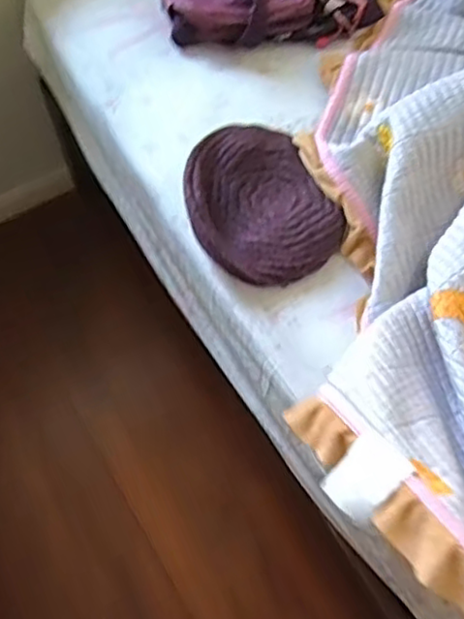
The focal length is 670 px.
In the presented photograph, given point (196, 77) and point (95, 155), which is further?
point (95, 155)

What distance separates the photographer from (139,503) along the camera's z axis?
4.463 feet

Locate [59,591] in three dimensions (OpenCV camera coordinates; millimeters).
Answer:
(-321, 526, 1252)

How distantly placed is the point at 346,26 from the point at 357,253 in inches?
15.42

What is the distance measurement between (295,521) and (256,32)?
89.4cm

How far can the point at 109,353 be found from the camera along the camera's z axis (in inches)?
59.26

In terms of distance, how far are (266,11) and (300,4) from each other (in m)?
0.056

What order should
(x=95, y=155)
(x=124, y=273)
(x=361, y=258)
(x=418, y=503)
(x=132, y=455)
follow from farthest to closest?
(x=124, y=273)
(x=132, y=455)
(x=95, y=155)
(x=361, y=258)
(x=418, y=503)

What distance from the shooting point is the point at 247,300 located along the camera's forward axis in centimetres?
87.2

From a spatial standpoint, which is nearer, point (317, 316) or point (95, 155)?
point (317, 316)

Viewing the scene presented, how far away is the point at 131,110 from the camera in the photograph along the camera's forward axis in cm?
101.2

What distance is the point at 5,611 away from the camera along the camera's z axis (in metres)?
1.237

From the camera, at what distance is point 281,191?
907 mm

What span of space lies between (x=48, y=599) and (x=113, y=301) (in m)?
0.634

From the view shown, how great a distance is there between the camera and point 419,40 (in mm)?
1028

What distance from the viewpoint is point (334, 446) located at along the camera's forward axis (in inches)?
26.75

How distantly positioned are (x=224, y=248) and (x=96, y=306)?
29.53 inches

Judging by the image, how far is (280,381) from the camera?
85.6 cm

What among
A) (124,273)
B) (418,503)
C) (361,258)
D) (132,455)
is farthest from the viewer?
(124,273)

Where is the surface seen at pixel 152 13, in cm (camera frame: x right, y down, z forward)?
(-12.4, -46.6, 105.6)

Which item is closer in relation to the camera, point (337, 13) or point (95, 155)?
point (337, 13)

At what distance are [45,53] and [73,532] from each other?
2.893 feet

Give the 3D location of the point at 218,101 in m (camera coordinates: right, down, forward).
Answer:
(-0.019, -0.302, 0.971)
